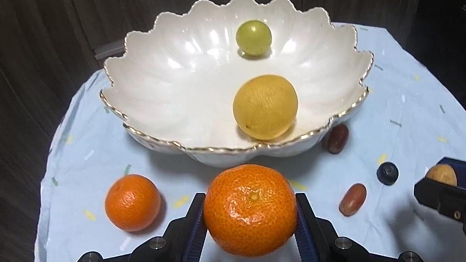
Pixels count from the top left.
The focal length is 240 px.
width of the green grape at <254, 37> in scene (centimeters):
4.7
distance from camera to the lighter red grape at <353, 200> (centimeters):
17.0
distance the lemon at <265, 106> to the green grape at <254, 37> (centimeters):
14.0
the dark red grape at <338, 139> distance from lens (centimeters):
21.0
